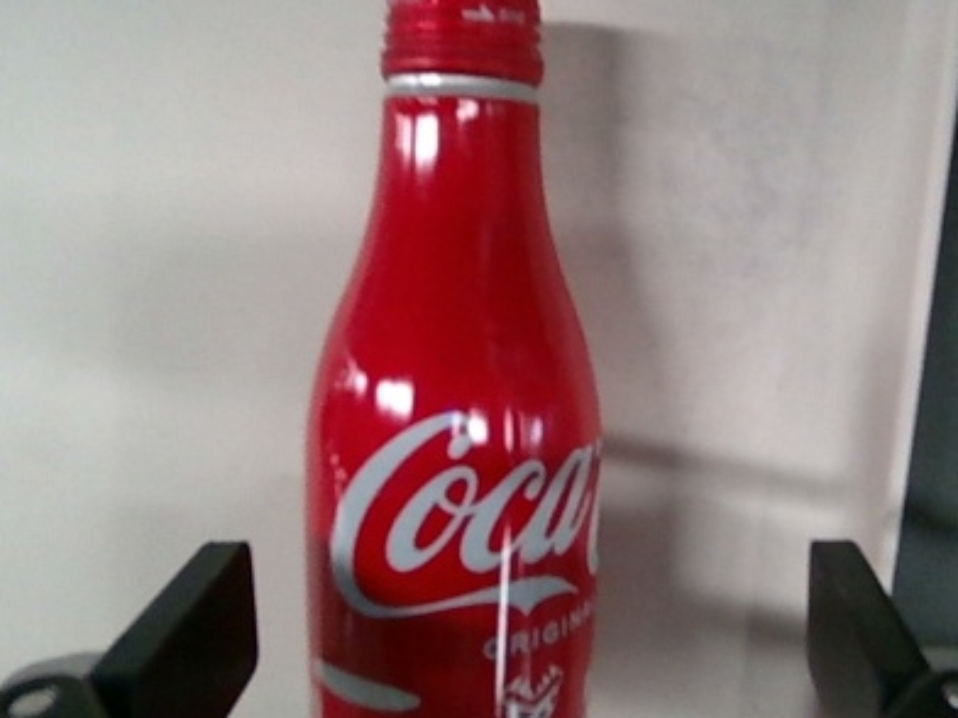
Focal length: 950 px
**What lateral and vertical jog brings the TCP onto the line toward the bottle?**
0.009 metres left and 0.027 metres up to line up with the bottle.

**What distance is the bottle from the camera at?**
About 0.142 metres from the camera.

